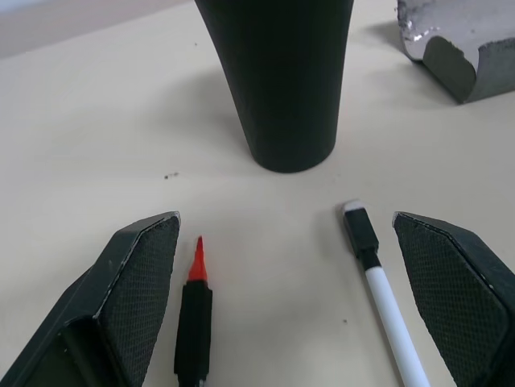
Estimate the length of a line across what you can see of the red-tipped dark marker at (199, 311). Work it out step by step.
Real size ≈ 1.4 cm
Edge pixels: (180, 311), (211, 312)
Size in the image = √((211 - 180)² + (312 - 311)²) = 31 px
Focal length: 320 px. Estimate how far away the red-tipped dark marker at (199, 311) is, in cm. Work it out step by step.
Depth = focal length · real size / size in the image = 320 · 1.4 / 31 = 14.5 cm
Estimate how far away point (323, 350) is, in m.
0.133
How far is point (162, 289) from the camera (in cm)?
8.5
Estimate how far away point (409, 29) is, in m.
0.264
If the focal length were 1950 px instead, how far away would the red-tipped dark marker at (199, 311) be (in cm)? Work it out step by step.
Depth = focal length · real size / size in the image = 1950 · 1.4 / 31 = 88.1 cm
